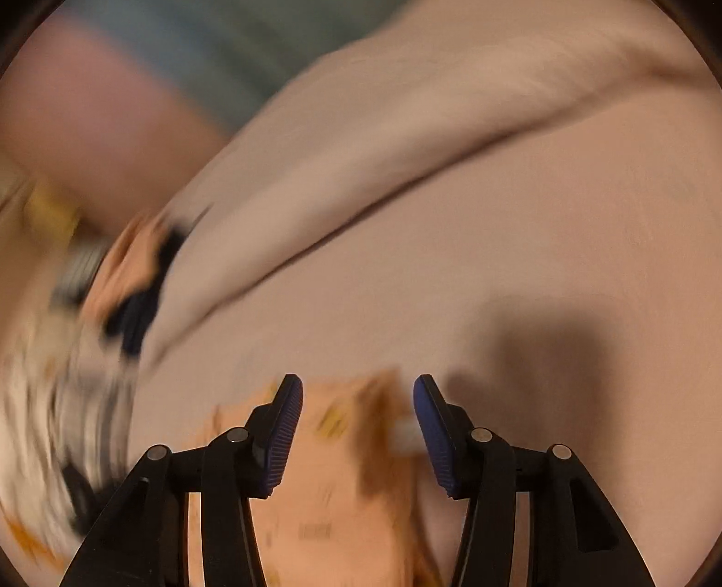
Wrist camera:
The range from the camera to the surface at (332,489) is 143 mm.
Between the surface at (435,413) and the surface at (525,199), the object deeper in the scene is the surface at (525,199).
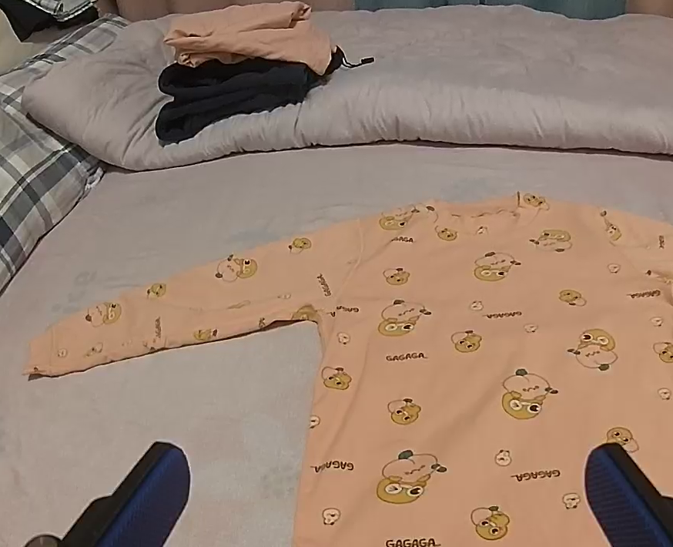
The range from the camera to the surface at (364,372) is 378 mm.
Between the surface at (40,296) and the surface at (8,359), the object deeper in the scene is the surface at (40,296).
